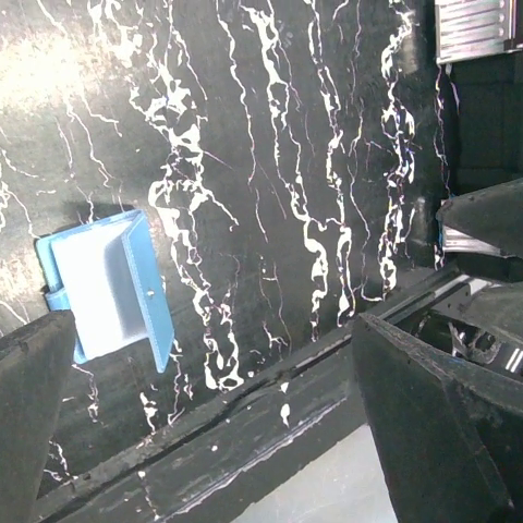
> Quick one: fingertip distance to the blue card holder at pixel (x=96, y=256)? Use inches. Answer in JSON.
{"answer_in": 8.7}
